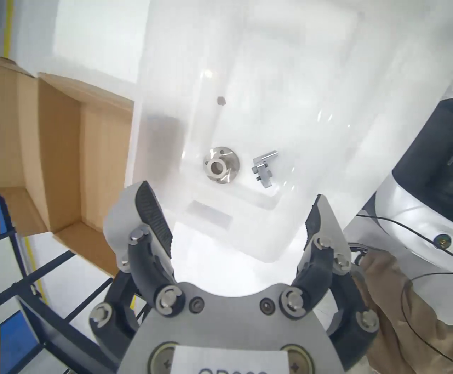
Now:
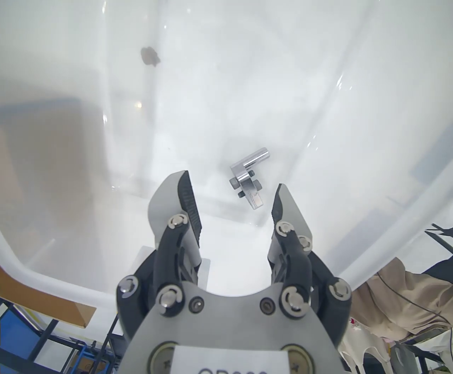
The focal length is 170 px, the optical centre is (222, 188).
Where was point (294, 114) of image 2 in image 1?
[294, 132]
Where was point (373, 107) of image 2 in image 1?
[345, 129]
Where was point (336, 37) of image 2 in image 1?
[316, 91]
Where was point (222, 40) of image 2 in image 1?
[256, 94]
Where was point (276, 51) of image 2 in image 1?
[283, 99]
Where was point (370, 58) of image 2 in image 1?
[338, 100]
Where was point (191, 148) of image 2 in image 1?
[233, 150]
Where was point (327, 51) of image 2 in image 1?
[312, 98]
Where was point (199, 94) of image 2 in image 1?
[241, 119]
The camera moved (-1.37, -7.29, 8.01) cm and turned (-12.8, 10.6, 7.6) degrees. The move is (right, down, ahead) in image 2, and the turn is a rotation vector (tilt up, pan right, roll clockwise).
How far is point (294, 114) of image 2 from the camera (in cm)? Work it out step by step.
In image 1: (294, 132)
Lens distortion: small
With the camera's turn undone = (294, 132) rotated by (12.8, -10.6, -7.6) degrees = (254, 83)
Parallax in x = 254 − 294 = -40 px
Pixels from centre = 254 − 222 = 32 px
Depth = (focal length × move right − pixels from centre × move ahead) ÷ parallax = (170 × (-1.37) − 32 × 8.01) ÷ (-40) = (-232.9 − 256.32) ÷ (-40) = -489.22 ÷ (-40) = 12.2 cm
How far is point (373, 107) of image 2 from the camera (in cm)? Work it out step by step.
In image 1: (345, 129)
Lens distortion: too large to triangulate
Estimated depth ≈ 11.7 cm
